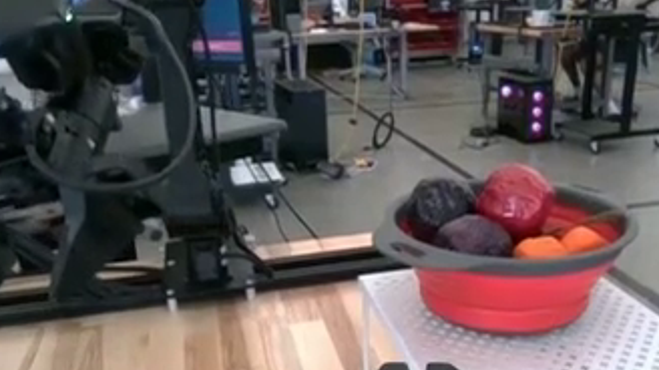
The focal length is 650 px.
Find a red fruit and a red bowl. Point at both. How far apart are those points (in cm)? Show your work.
Red fruit: at (513, 202), depth ≈ 51.2 cm
Red bowl: at (491, 294), depth ≈ 47.9 cm
Difference across the image ≈ 7.6 cm
Depth difference = 51.2 - 47.9 = 3.3 cm
Total distance = √(difference across the image² + depth difference²) = √(7.6² + 3.3²) = 8.3 cm
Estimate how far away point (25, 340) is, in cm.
81.9
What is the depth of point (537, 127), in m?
4.982
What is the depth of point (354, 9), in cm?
538.5
